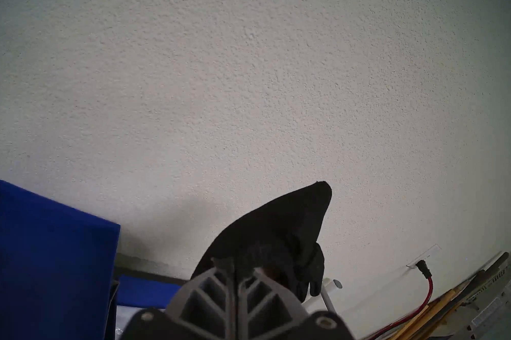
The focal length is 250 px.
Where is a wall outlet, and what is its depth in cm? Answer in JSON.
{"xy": [434, 248], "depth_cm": 70.0}
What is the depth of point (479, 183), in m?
0.513
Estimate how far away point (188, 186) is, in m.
0.340
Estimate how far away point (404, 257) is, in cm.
68.1
